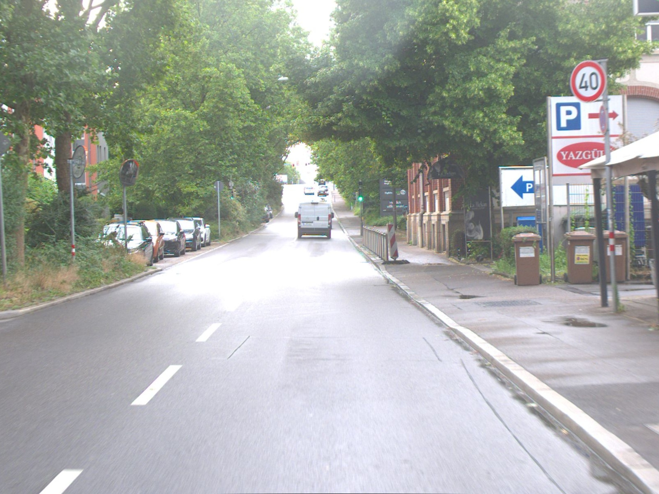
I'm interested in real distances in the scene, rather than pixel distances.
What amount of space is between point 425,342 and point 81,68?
1364cm

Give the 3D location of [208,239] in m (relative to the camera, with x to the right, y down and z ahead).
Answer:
(-5.38, -0.33, 62.62)

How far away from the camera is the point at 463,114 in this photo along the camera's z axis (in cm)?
3800

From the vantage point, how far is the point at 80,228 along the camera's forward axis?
119 feet

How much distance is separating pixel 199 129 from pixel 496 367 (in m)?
61.2

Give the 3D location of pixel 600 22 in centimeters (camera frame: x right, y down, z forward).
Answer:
(743, -613, 3863)

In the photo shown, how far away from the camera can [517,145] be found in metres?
37.4

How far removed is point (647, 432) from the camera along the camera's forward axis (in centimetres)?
946

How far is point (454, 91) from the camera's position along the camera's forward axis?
126ft

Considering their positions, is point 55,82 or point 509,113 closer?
point 55,82

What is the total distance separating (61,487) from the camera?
25.9ft

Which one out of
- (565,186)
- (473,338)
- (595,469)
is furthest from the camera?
(565,186)

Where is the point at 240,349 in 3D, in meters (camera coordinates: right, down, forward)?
(-1.02, 1.16, 16.10)

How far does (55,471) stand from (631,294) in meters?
17.4

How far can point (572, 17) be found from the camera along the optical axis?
39.0 metres

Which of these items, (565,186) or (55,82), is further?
(565,186)

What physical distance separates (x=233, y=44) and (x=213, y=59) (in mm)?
2293

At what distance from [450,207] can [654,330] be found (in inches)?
1466

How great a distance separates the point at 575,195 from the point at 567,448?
2577cm

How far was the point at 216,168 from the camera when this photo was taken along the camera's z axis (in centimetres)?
7702

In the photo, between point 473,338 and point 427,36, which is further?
point 427,36

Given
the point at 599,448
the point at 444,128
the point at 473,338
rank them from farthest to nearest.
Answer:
the point at 444,128 → the point at 473,338 → the point at 599,448

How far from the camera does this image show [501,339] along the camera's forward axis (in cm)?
1704
